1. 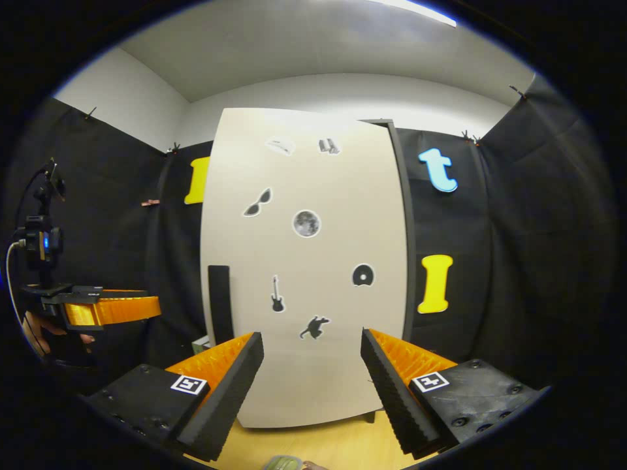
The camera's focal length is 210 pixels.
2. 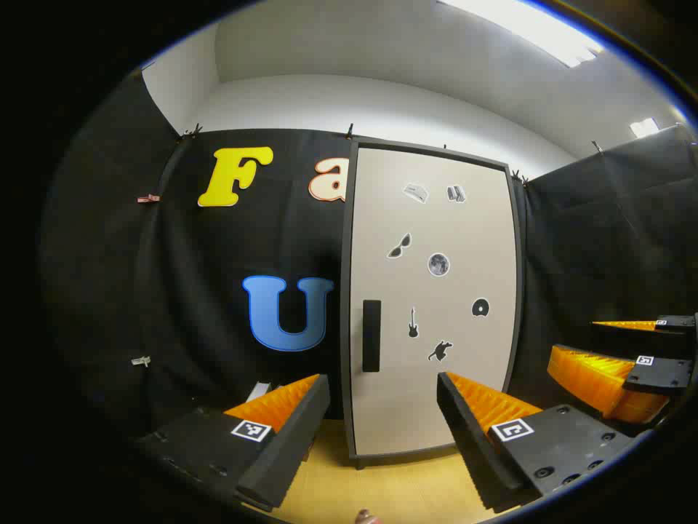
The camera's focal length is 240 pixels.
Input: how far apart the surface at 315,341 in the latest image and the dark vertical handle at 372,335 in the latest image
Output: 50.5 centimeters
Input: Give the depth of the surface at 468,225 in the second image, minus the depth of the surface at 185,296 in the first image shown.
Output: -37.4 centimeters
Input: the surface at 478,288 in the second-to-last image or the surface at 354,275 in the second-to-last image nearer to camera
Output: the surface at 354,275 in the second-to-last image
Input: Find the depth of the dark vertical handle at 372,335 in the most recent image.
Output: 38.2 centimeters
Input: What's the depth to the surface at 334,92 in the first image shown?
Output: 107.6 centimeters
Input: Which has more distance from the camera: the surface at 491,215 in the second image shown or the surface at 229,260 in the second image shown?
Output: the surface at 229,260 in the second image shown
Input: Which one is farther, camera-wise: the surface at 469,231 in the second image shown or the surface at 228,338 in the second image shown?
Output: the surface at 228,338 in the second image shown
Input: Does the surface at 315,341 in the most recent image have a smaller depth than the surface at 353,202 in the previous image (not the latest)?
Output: no
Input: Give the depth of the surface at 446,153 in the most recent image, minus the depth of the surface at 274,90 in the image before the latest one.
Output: -67.9 centimeters
